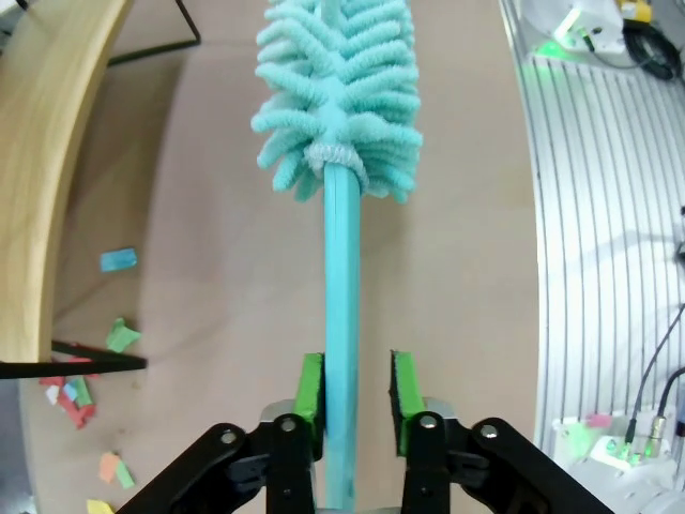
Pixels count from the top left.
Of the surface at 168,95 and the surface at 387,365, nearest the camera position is the surface at 387,365.
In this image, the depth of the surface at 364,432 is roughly thirty-four centimetres.
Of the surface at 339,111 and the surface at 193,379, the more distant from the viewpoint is the surface at 193,379.
